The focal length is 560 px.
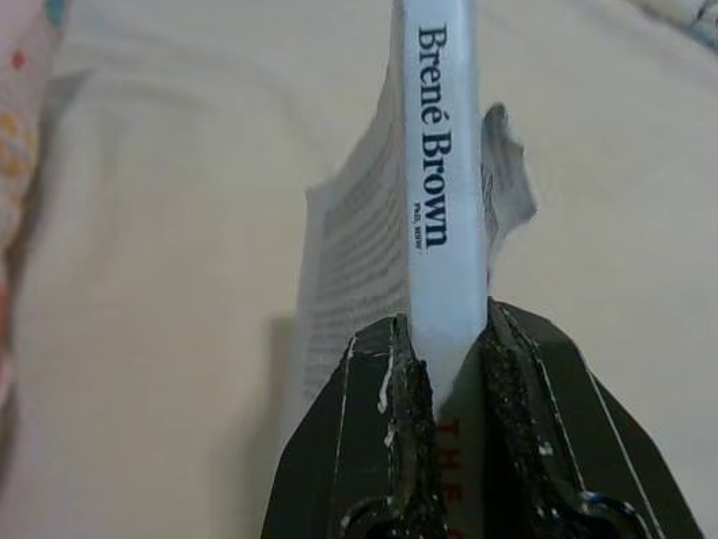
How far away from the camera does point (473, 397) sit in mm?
84

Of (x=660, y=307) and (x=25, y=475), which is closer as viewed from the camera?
(x=25, y=475)

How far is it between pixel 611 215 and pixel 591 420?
32.5 centimetres

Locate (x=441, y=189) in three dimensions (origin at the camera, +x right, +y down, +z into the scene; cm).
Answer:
(1.4, -1.3, 9.2)

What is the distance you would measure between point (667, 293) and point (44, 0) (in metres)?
0.42

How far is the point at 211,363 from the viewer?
0.27 meters

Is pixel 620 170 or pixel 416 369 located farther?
pixel 620 170

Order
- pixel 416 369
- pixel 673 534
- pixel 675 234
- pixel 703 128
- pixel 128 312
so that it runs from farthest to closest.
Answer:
pixel 703 128 > pixel 675 234 > pixel 128 312 > pixel 416 369 > pixel 673 534

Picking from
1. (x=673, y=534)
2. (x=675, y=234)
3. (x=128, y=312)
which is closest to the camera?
(x=673, y=534)

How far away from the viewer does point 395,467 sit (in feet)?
0.20

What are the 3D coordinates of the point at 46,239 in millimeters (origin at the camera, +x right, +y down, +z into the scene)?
(-183, -17, 336)

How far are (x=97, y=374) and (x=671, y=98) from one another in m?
0.48

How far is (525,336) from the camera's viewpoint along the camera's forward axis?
81 millimetres

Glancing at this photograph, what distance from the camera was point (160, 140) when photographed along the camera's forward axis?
414 mm

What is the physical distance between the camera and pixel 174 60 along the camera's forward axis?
1.671 feet

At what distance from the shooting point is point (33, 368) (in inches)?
10.73

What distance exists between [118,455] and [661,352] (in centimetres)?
26.4

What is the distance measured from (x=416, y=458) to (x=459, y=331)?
27mm

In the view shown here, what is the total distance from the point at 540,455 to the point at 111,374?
251 millimetres

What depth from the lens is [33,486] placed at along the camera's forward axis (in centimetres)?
23.1

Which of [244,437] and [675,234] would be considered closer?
[244,437]

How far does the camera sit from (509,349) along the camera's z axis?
0.08m

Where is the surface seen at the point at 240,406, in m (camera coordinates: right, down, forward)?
(-0.053, 0.062, 0.253)
